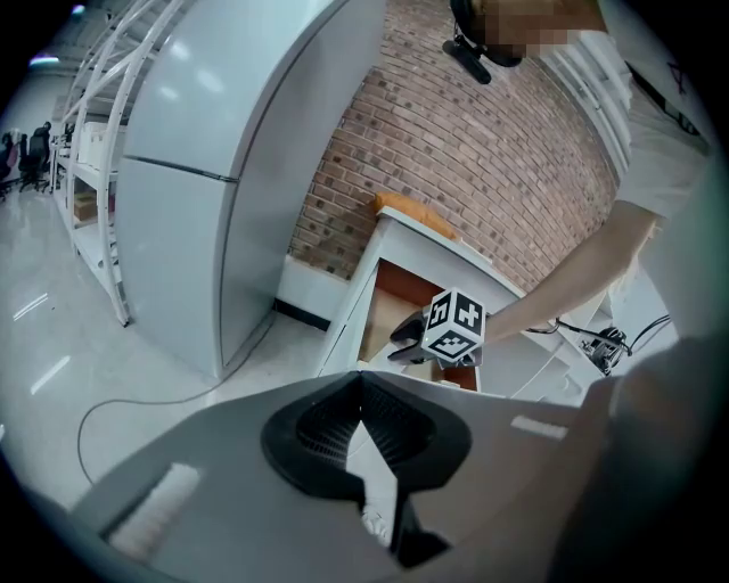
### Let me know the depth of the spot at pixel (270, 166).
roughly 14.0 in

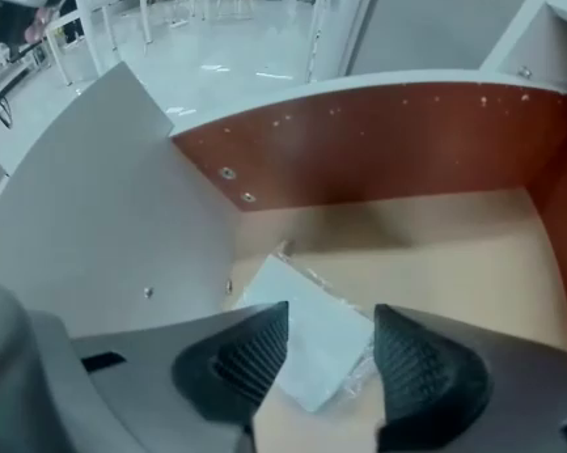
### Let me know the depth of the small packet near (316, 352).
roughly 4.7 in

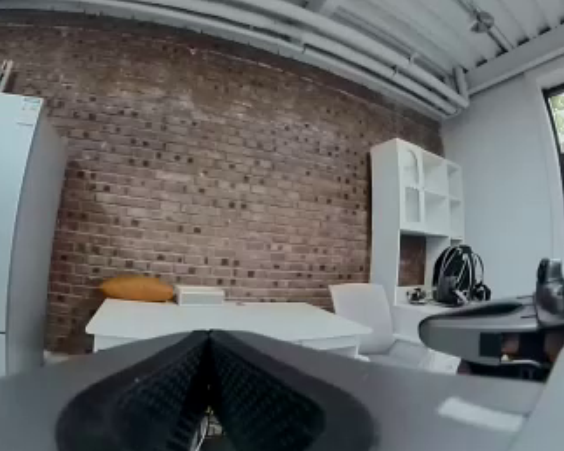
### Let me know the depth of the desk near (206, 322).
roughly 42.5 in

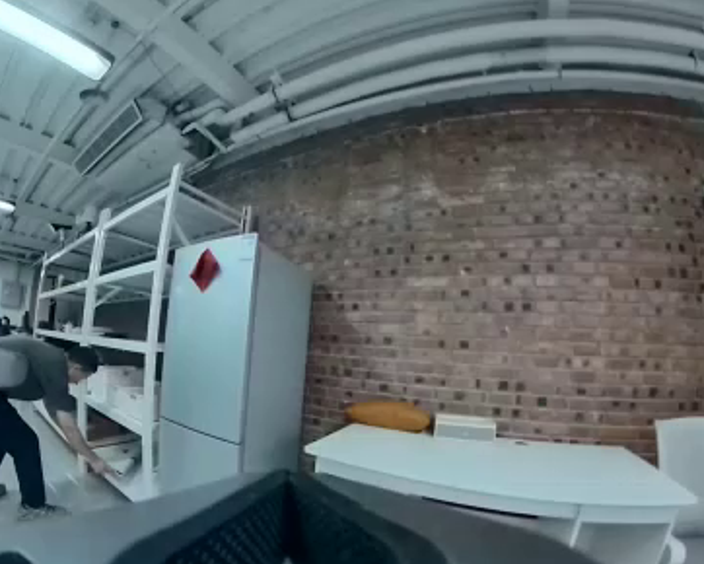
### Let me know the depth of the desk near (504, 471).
roughly 31.6 in

